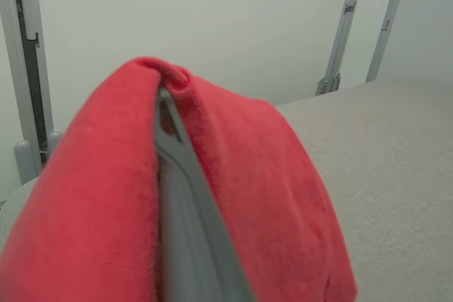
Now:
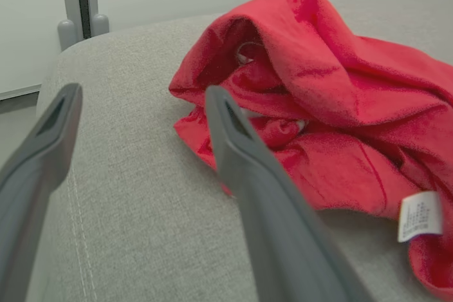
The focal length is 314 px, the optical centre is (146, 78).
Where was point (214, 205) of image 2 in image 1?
out of view
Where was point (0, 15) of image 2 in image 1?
out of view
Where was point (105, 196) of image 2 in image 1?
out of view
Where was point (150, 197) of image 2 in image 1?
out of view
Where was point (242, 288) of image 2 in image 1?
out of view
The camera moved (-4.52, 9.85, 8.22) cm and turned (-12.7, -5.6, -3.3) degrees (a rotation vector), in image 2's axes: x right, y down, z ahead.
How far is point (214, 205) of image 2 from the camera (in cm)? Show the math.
Same point in image 1: out of view, so can't triangulate
Depth by eye ≈ 22.1 cm
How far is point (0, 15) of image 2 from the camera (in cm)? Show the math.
Same point in image 1: out of view, so can't triangulate
Depth by eye ≈ 65.3 cm
